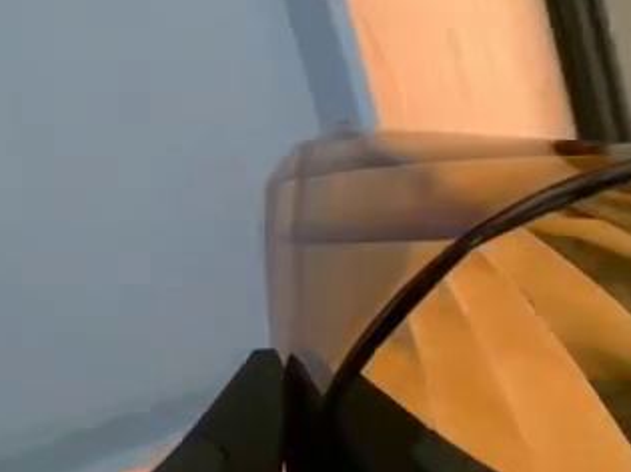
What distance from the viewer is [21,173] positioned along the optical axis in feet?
0.876

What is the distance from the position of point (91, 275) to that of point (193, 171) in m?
0.067

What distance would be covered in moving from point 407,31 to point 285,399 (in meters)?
0.293

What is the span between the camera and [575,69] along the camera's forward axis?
1.254 ft

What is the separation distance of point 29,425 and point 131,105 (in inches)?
5.87

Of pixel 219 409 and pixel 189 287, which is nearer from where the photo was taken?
pixel 219 409

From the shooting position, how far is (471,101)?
0.360 meters

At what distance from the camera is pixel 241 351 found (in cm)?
30.3

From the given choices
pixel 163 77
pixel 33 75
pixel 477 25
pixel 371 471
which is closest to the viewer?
pixel 371 471

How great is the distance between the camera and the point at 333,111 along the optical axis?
1.041 feet

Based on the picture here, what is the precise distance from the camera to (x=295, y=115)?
0.319 m

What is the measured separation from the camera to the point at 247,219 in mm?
307

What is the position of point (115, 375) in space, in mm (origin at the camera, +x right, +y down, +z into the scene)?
(-90, 62, 279)

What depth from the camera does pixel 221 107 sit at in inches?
11.99

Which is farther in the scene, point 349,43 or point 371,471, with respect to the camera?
point 349,43

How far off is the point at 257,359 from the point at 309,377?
0.037 feet

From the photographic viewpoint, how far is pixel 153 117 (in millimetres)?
291

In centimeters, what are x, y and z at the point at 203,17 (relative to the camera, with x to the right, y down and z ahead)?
(-5.3, -10.2, 30.3)

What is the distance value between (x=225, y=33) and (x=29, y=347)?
0.170 metres

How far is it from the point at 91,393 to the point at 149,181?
9.9 cm

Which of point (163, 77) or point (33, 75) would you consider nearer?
point (33, 75)

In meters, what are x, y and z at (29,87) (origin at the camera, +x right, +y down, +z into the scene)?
(-0.125, -0.065, 0.270)

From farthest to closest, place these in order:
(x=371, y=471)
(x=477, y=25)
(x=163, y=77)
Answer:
(x=477, y=25)
(x=163, y=77)
(x=371, y=471)
